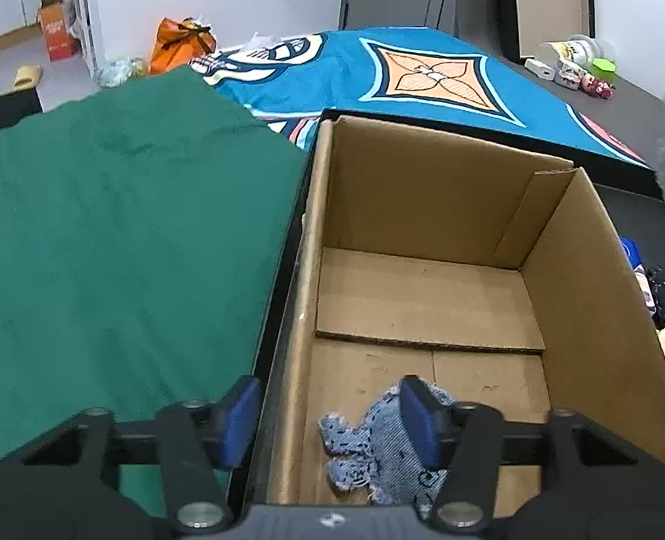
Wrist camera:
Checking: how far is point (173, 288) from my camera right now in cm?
approximately 26.9 cm
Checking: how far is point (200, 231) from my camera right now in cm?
approximately 30.2 cm
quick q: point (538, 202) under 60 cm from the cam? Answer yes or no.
yes
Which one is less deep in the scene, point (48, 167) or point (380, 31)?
point (48, 167)
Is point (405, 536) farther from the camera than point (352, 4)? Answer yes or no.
no
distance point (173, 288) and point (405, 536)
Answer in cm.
approximately 24.3 cm
